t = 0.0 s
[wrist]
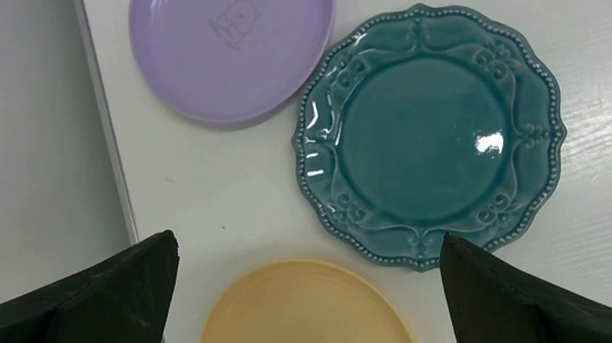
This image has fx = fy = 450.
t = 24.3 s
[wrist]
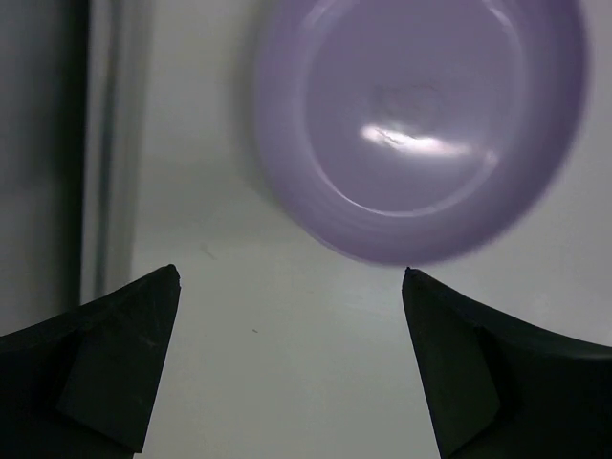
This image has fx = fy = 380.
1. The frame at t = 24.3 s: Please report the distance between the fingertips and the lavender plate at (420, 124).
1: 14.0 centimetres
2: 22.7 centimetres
1
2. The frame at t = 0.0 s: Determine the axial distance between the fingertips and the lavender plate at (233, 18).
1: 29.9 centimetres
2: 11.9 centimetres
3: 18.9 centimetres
1
